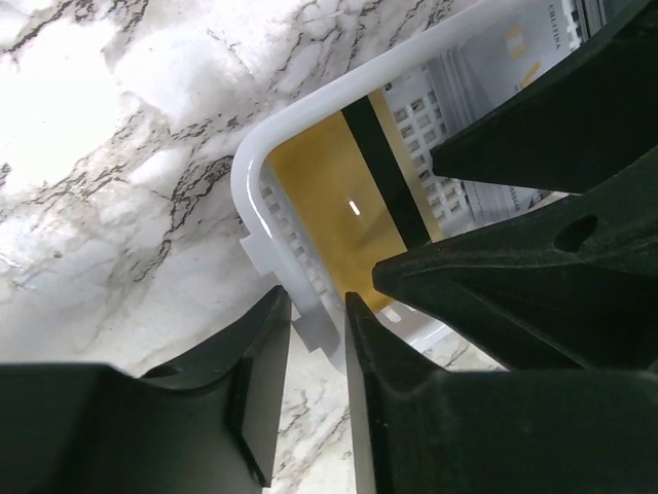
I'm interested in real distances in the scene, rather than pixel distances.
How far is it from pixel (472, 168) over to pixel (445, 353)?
10.6 cm

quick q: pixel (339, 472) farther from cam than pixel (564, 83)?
Yes

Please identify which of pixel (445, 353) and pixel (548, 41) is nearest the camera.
Pixel (548, 41)

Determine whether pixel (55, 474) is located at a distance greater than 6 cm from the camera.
No

